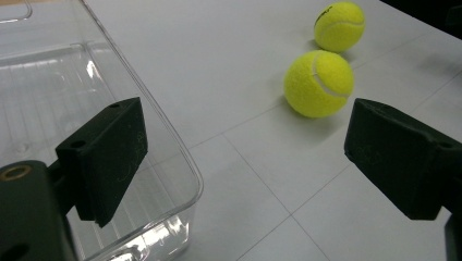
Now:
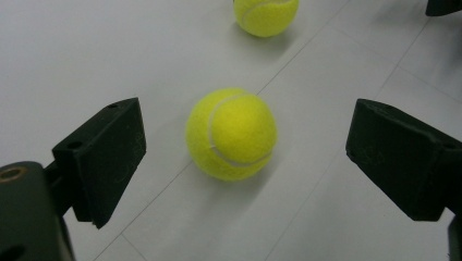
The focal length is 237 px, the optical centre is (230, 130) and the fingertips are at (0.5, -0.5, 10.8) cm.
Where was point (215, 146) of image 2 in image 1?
[316, 73]
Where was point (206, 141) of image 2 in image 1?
[310, 71]
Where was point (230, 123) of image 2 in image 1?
[330, 61]
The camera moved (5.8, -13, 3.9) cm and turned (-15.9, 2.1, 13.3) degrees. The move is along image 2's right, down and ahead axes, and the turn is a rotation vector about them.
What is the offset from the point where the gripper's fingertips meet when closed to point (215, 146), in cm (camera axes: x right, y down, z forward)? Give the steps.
In image 1: (316, 73)
Lens distortion: small
Corrected for the turn = (316, 73) rotated by (15.9, -2.1, -13.3) degrees = (291, -22)
Parallax in y = -22 - 146 = -168 px
Pixels from centre = -22 - 130 = -152 px
Depth = (focal length * move down - pixels from centre * move ahead) / parallax = (237 * (-13) - (-152) * 3.9) / (-168) = (-3081 - (-592.8)) / (-168) = -2488.2 / (-168) = 14.8 cm
Right of the camera = (x - centre x) * depth / focal length = (215 - 230) * 14.8 / 237 = -0.9 cm
Down from the camera = (y - centre y) * depth / focal length = (146 - 130) * 14.8 / 237 = 1.0 cm
Offset = (right, down, depth) - fingertips = (-0.9, 1.0, 14.8) - (0.5, -0.5, 10.8) = (-1.4, 1.5, 4.0) cm
If I closed now, would that point be between the fingertips? no
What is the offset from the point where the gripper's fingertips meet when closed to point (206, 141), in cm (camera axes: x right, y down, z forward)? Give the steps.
In image 1: (310, 71)
Lens distortion: small
Corrected for the turn = (310, 71) rotated by (15.9, -2.1, -13.3) degrees = (284, -23)
Parallax in y = -23 - 141 = -164 px
Pixels from centre = -23 - 130 = -153 px
Depth = (focal length * move down - pixels from centre * move ahead) / parallax = (237 * (-13) - (-153) * 3.9) / (-164) = (-3081 - (-596.7)) / (-164) = -2484.3 / (-164) = 15.1 cm
Right of the camera = (x - centre x) * depth / focal length = (206 - 230) * 15.1 / 237 = -1.5 cm
Down from the camera = (y - centre y) * depth / focal length = (141 - 130) * 15.1 / 237 = 0.7 cm
Offset = (right, down, depth) - fingertips = (-1.5, 0.7, 15.1) - (0.5, -0.5, 10.8) = (-2.0, 1.2, 4.3) cm
If I closed now, would that point be between the fingertips? no
